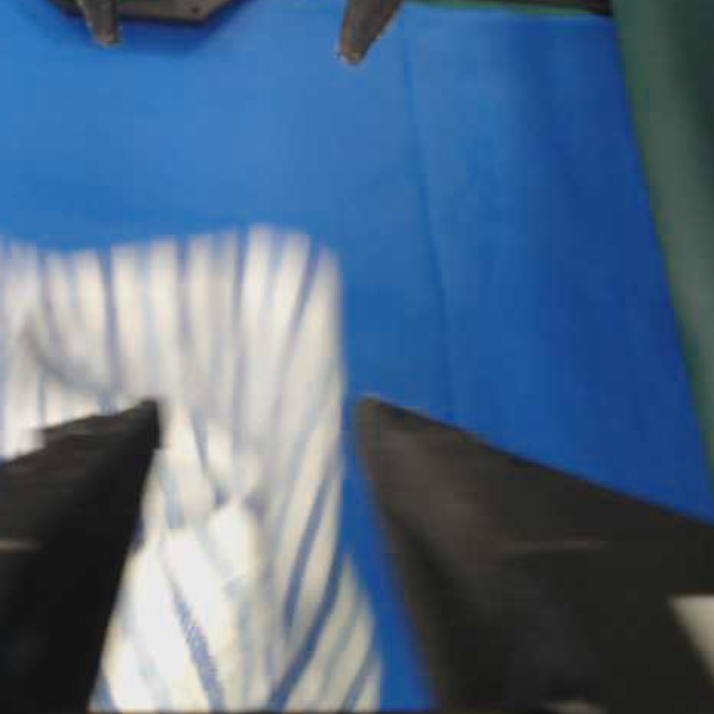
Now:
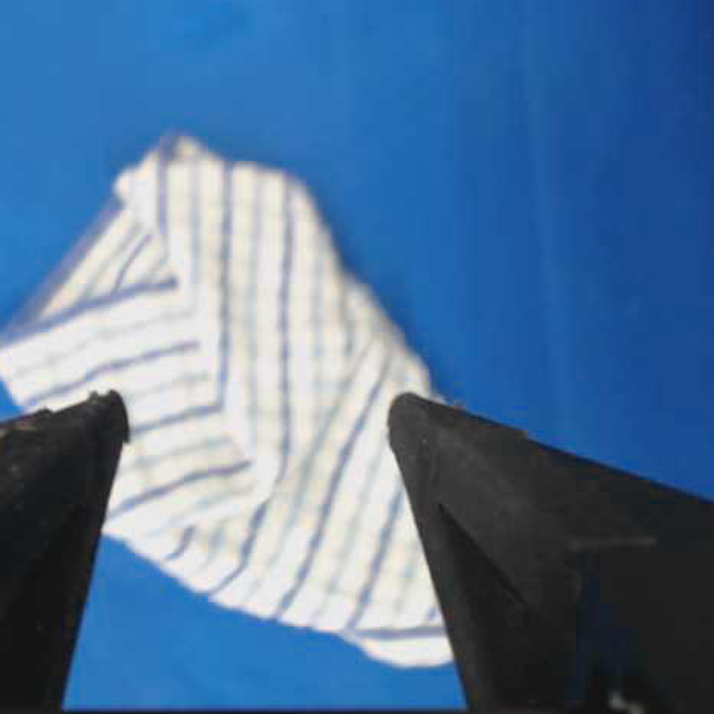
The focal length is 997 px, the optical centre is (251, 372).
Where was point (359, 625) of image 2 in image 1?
out of view
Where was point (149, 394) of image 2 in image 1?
[136, 642]
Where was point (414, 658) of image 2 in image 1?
out of view
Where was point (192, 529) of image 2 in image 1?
out of view
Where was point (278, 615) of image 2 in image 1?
out of view
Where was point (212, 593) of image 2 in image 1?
out of view
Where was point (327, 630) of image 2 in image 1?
out of view
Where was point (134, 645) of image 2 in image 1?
out of view
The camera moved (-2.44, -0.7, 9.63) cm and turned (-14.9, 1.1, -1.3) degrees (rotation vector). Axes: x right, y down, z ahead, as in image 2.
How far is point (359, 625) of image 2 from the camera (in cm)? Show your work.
Match in image 1: out of view, so can't triangulate
Depth by eye ≈ 39.0 cm
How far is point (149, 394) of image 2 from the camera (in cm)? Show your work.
Match in image 1: (136, 642)
Lens distortion: small
Without the rotation = (136, 642) rotated by (14.9, -1.1, 1.3) degrees = (118, 374)
Disparity in x = 118 - 149 = -31 px
Pixels from centre = 118 - 251 = -133 px
Depth = (focal length · move right - pixels from centre · move ahead) / disparity = (997 · (-2.44) - (-133) · 9.63) / (-31) = (-2432.68 - (-1280.79)) / (-31) = -1151.89 / (-31) = 37.2 cm
